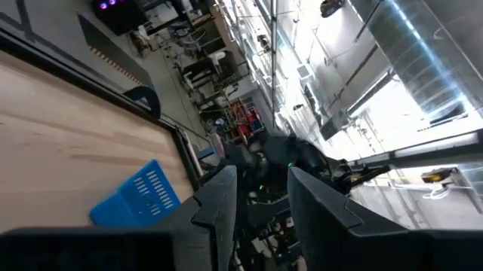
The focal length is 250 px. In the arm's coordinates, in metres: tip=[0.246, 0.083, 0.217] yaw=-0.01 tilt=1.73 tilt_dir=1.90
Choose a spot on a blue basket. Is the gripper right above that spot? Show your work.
Blue basket: pixel (143, 202)
Where the gripper would land: below the picture
Error right in the picture ≈ -0.004 m
Error up in the picture ≈ 0.307 m
Picture right, in the arm's axes = (cos(yaw), sin(yaw)) = (cos(-0.01), sin(-0.01)) = (1.000, -0.010)
Picture up, in the arm's axes = (-sin(yaw), cos(yaw)) = (0.010, 1.000)
Move = error right × picture right + error up × picture up = -0.004 × (1.000, -0.010) + 0.307 × (0.010, 1.000) = (-0.001, 0.307) m
New position = tip + move = (0.246, 0.083) + (-0.001, 0.307) = (0.245, 0.390) m
Distance to move = √((-0.001)² + 0.307²) = 0.307 m
Lined up (within 0.02 m)? 0.307 ≥ 0.02, so no
